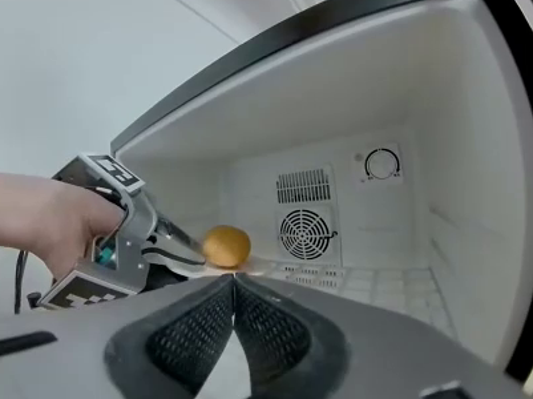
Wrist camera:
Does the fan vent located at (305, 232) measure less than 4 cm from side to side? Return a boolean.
false
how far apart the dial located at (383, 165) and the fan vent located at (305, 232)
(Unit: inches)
about 6 in
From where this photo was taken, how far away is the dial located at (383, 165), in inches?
about 9 in
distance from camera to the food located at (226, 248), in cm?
about 25 cm
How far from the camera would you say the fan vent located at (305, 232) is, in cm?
about 28 cm
